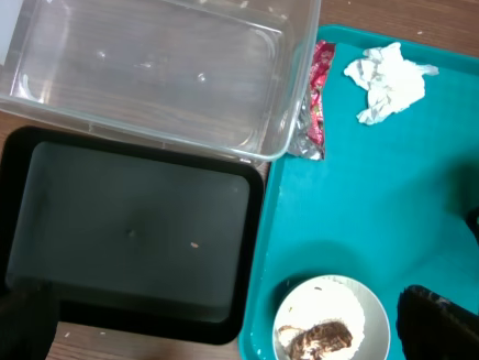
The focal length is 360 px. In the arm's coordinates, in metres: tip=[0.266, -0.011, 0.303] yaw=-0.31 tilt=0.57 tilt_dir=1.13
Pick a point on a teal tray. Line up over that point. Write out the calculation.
Teal tray: at (364, 214)
Where the gripper would land: (205, 231)
Gap right in the image ≈ 0.186 m
Gap up in the image ≈ 0.021 m
Image right, in the arm's axes = (cos(yaw), sin(yaw)) = (cos(-0.31), sin(-0.31)) = (0.952, -0.305)
Image up, in the arm's axes = (-sin(yaw), cos(yaw)) = (0.305, 0.952)
Move = gap right * image right + gap up * image up = 0.186 * (0.952, -0.305) + 0.021 * (0.305, 0.952) = (0.183, -0.037) m
Goal = tip + move = (0.266, -0.011) + (0.183, -0.037) = (0.449, -0.048) m
Distance to move = sqrt(0.183^2 + (-0.037)^2) = 0.187 m
Lined up to begin with (within 0.02 m)? 0.187 >= 0.02, so no
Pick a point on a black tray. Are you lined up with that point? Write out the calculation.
Black tray: at (122, 220)
Where the gripper would land: (205, 231)
Gap right in the image ≈ -0.092 m
Gap up in the image ≈ 0.012 m
Image right, in the arm's axes = (cos(yaw), sin(yaw)) = (cos(-0.31), sin(-0.31)) = (0.952, -0.305)
Image up, in the arm's axes = (-sin(yaw), cos(yaw)) = (0.305, 0.952)
Move = gap right * image right + gap up * image up = -0.092 * (0.952, -0.305) + 0.012 * (0.305, 0.952) = (-0.084, 0.039) m
Goal = tip + move = (0.266, -0.011) + (-0.084, 0.039) = (0.182, 0.028) m
Distance to move = sqrt((-0.084)^2 + 0.039^2) = 0.093 m
Lined up (within 0.02 m)? 0.093 >= 0.02, so no
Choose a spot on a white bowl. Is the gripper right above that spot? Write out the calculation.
White bowl: at (308, 308)
Where the gripper would land: (205, 231)
Gap right in the image ≈ 0.114 m
Gap up in the image ≈ -0.082 m
Image right, in the arm's axes = (cos(yaw), sin(yaw)) = (cos(-0.31), sin(-0.31)) = (0.952, -0.305)
Image up, in the arm's axes = (-sin(yaw), cos(yaw)) = (0.305, 0.952)
Move = gap right * image right + gap up * image up = 0.114 * (0.952, -0.305) + (-0.082) * (0.305, 0.952) = (0.084, -0.113) m
Goal = tip + move = (0.266, -0.011) + (0.084, -0.113) = (0.350, -0.124) m
Distance to move = sqrt(0.084^2 + (-0.113)^2) = 0.141 m
Lined up (within 0.02 m)? 0.141 >= 0.02, so no
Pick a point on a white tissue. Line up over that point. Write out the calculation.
White tissue: at (386, 74)
Where the gripper would land: (205, 231)
Gap right in the image ≈ 0.201 m
Gap up in the image ≈ 0.178 m
Image right, in the arm's axes = (cos(yaw), sin(yaw)) = (cos(-0.31), sin(-0.31)) = (0.952, -0.305)
Image up, in the arm's axes = (-sin(yaw), cos(yaw)) = (0.305, 0.952)
Move = gap right * image right + gap up * image up = 0.201 * (0.952, -0.305) + 0.178 * (0.305, 0.952) = (0.246, 0.108) m
Goal = tip + move = (0.266, -0.011) + (0.246, 0.108) = (0.512, 0.097) m
Distance to move = sqrt(0.246^2 + 0.108^2) = 0.269 m
Lined up to begin with (within 0.02 m)? 0.269 >= 0.02, so no
